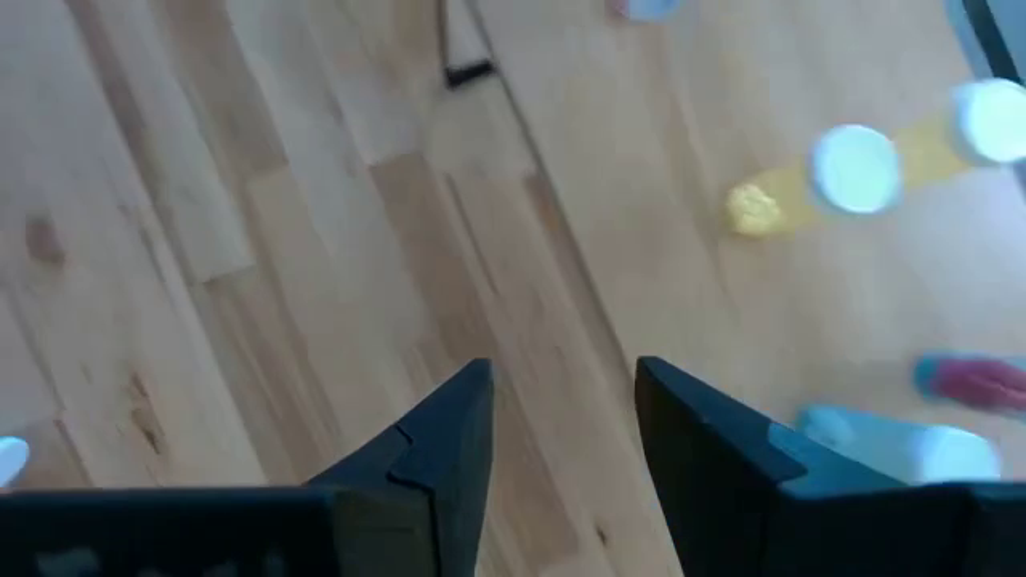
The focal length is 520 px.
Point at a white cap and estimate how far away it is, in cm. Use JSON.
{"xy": [856, 177], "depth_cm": 15.3}
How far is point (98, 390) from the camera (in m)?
0.314
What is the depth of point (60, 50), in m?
0.322
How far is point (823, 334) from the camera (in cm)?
21.8
